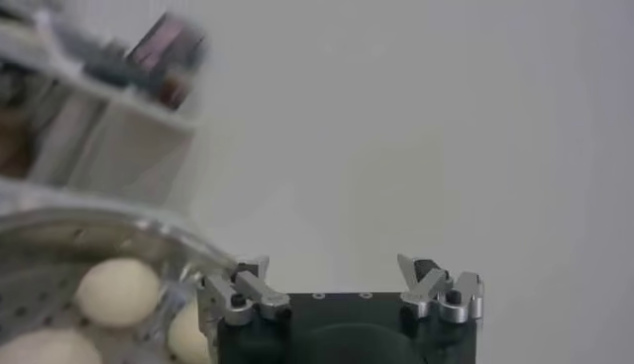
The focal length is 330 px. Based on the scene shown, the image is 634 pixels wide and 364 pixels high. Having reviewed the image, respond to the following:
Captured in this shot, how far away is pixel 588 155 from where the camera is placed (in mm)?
402

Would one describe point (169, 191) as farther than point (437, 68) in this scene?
Yes

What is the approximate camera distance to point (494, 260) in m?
0.450

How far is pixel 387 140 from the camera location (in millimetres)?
581

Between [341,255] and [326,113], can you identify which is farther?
[326,113]

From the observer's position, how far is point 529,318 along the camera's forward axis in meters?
0.415

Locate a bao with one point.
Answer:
(117,292)

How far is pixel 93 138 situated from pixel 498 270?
1.329 m

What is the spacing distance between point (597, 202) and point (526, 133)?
0.119m

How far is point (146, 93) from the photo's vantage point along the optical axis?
0.916 m

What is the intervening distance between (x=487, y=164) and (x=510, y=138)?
1.79 inches

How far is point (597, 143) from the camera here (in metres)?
0.398

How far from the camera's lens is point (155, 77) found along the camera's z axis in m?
1.024

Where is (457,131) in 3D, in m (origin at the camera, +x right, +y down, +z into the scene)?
(0.211, -0.085, 0.507)

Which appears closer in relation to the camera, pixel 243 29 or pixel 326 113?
pixel 326 113

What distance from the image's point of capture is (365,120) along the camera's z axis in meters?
0.618

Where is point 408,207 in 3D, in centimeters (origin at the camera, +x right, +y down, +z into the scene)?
(14.5, 3.5, 54.0)

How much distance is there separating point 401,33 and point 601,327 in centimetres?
52.0
